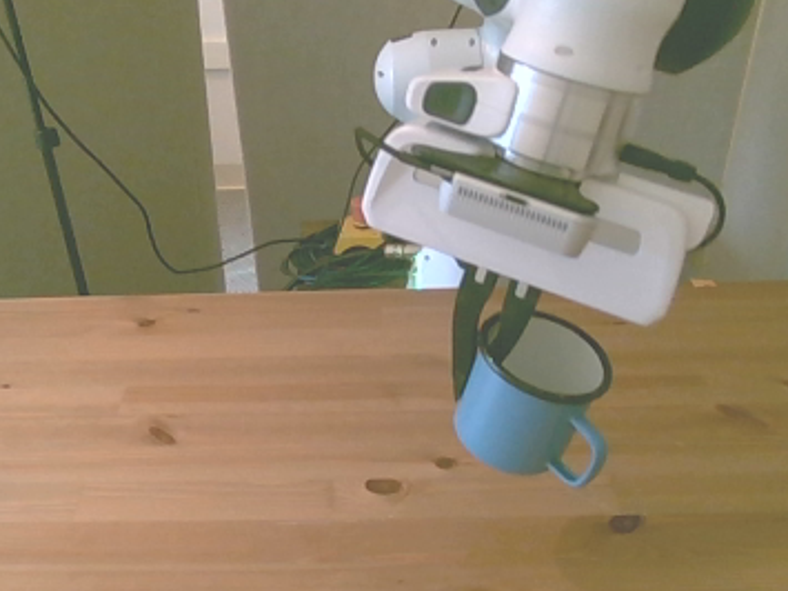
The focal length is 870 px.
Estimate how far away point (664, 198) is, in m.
0.499
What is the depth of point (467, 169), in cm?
52.9
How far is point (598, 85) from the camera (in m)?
0.464
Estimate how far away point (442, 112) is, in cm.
50.6
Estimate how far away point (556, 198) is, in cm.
51.6
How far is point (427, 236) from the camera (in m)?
0.554
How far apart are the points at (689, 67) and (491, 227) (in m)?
0.172
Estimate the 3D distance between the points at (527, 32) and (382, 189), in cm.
12.8
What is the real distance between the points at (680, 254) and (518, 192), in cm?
10.0
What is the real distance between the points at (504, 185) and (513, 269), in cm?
5.2
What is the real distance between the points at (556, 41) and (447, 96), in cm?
6.8
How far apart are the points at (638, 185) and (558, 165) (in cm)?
5.8
